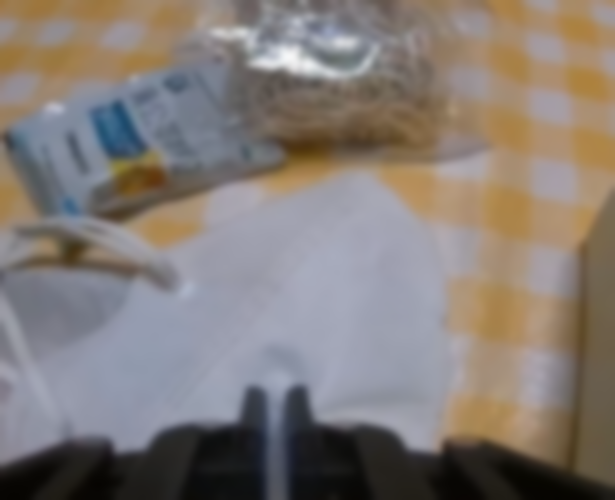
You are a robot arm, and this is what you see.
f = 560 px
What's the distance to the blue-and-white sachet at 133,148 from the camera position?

Approx. 18.9 centimetres.

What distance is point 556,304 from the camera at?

Approx. 17.3 centimetres.

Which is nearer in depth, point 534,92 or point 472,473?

Point 472,473.

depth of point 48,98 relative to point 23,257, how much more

Approx. 4.3 centimetres.

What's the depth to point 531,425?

Approx. 15.3 centimetres.

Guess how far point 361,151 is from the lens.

Approx. 20.4 centimetres.

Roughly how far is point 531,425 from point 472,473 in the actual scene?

Approx. 9.2 centimetres.

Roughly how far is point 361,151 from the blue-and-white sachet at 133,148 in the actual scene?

Approx. 8.2 centimetres.

